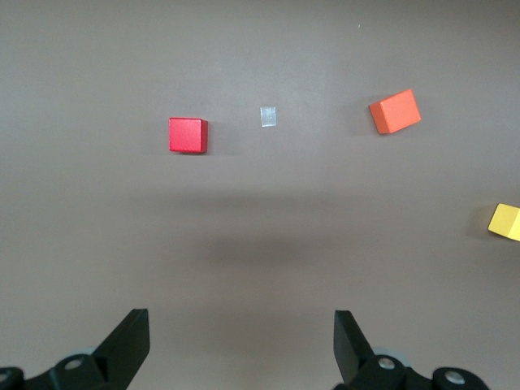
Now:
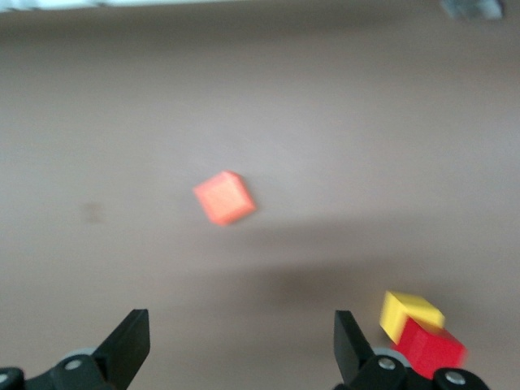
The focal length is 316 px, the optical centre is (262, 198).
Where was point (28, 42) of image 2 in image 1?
out of view
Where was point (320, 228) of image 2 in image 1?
[455, 144]
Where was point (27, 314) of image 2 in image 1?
[198, 197]
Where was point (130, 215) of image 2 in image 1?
[298, 119]
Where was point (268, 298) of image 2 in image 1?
[404, 198]
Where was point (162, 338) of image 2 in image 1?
[312, 225]
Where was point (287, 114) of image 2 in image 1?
[446, 41]
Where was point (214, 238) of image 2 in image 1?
[367, 144]
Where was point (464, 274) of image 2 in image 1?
out of view
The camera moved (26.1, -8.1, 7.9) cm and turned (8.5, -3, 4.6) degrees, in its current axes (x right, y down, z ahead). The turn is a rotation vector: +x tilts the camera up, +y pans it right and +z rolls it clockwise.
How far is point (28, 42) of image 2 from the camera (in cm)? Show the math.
In image 1: out of view, so can't triangulate
Depth ≈ 43.1 cm
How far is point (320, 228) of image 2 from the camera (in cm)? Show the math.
In image 1: (455, 144)
Lens distortion: small
Corrected for the turn = (455, 144) rotated by (-8.5, 3, -4.6) degrees = (471, 174)
Disparity in x = 471 - 320 = 151 px
Pixels from centre = 471 - 262 = 209 px
Depth = (focal length · move right - pixels from centre · move ahead) / disparity = (316 · 26.1 - 209 · 7.9) / 151 = (8247.6 - 1651.1) / 151 = 6596.5 / 151 = 43.7 cm
